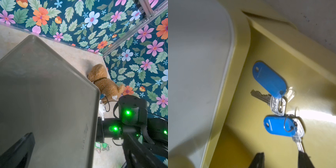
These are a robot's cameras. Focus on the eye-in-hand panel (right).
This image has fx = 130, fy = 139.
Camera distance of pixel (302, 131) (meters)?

approximately 0.135 m

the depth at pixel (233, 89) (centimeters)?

approximately 9.5 cm

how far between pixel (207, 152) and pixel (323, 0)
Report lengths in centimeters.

approximately 16.6 cm

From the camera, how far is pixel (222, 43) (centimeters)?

approximately 6.6 cm

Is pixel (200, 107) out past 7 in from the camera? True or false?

false

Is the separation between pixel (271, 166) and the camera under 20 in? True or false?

true

